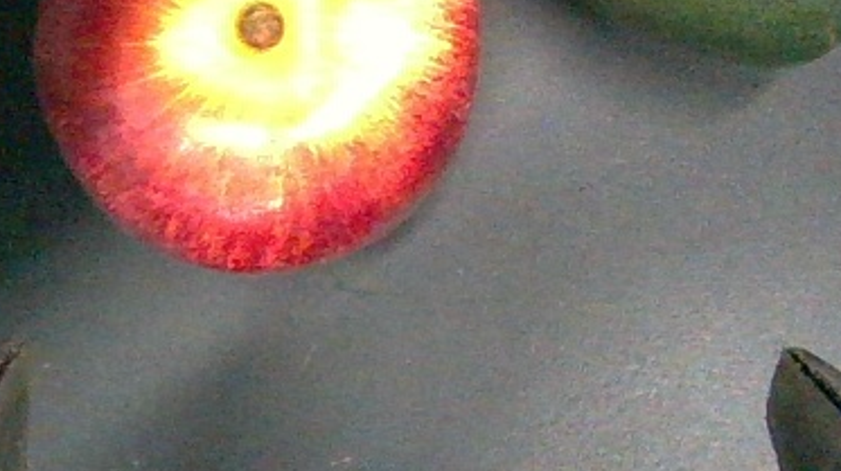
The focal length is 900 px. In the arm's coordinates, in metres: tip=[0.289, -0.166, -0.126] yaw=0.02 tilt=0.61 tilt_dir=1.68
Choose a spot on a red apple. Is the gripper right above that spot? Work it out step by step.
Red apple: pixel (258, 39)
Going straight down, the gripper lands at: (384, 315)
Error right in the picture ≈ -0.019 m
Error up in the picture ≈ 0.044 m
Picture right, in the arm's axes = (cos(yaw), sin(yaw)) = (cos(0.02), sin(0.02)) = (1.000, 0.020)
Picture up, in the arm's axes = (-sin(yaw), cos(yaw)) = (-0.020, 1.000)
Move = error right · picture right + error up · picture up = -0.019 · (1.000, 0.020) + 0.044 · (-0.020, 1.000) = (-0.020, 0.044) m
Goal = tip + move = (0.289, -0.166) + (-0.020, 0.044) = (0.269, -0.122) m
Distance to move = √((-0.020)² + 0.044²) = 0.048 m
Lined up (within 0.02 m)? 0.048 ≥ 0.02, so no
